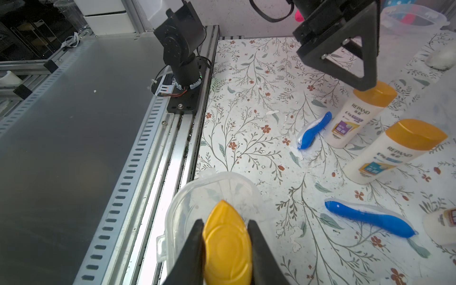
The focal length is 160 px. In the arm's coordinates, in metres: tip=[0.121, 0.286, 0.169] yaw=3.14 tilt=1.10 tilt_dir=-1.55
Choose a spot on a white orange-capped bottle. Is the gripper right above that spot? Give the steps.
White orange-capped bottle: at (412, 137)
Going straight down, the gripper lands at: (227, 230)
Offset right in the picture ≈ 0.195 m
Offset up in the picture ≈ 0.088 m
Picture right, in the arm's axes = (cos(yaw), sin(yaw)) = (cos(3.14), sin(3.14)) = (-1.000, 0.002)
Picture up, in the arm's axes = (-sin(yaw), cos(yaw)) = (-0.002, -1.000)
Move = offset right × picture right + offset up × picture up = 0.195 × (-1.000, 0.002) + 0.088 × (-0.002, -1.000) = (-0.195, -0.088) m
New position = tip + move = (0.121, 0.286) + (-0.195, -0.088) = (-0.074, 0.198) m
Length of the move = √((-0.195)² + (-0.088)²) = 0.214 m
Lined up (within 0.02 m)? 0.214 ≥ 0.02, so no
